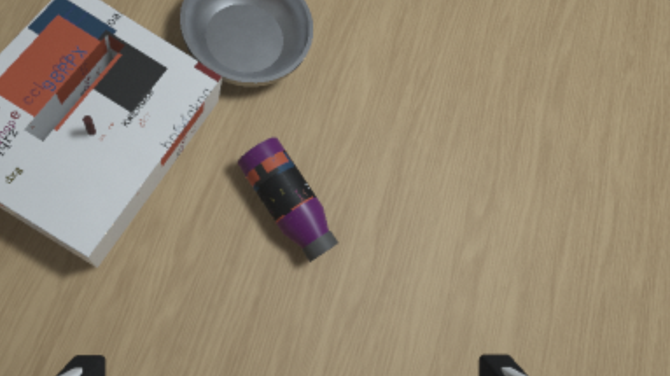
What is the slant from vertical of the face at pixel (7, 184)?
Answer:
90°
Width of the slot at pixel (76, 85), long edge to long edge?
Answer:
1.8 centimeters
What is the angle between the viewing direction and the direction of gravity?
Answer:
22°
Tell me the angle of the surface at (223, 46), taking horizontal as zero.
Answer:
0°
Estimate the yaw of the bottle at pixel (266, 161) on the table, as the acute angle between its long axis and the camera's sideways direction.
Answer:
55°
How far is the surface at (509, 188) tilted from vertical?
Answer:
90°
